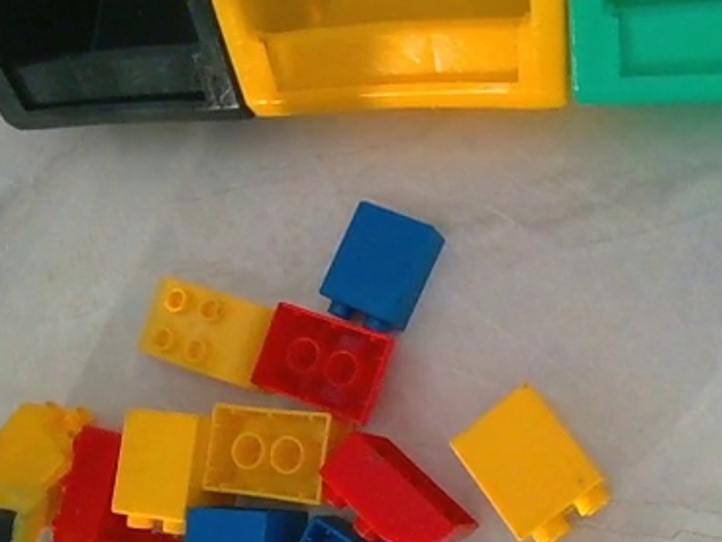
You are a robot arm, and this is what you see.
Operator: If the arm on the image's left takes whichever of the two is further left, which does it take, the yellow lego at <518, 454> or the red lego at <371, 478>?
Robot: The red lego
Operator: In image terms, which way, right or left, should the gripper shift to go from the yellow lego at <518, 454> over to the red lego at <371, 478>?
Robot: Left
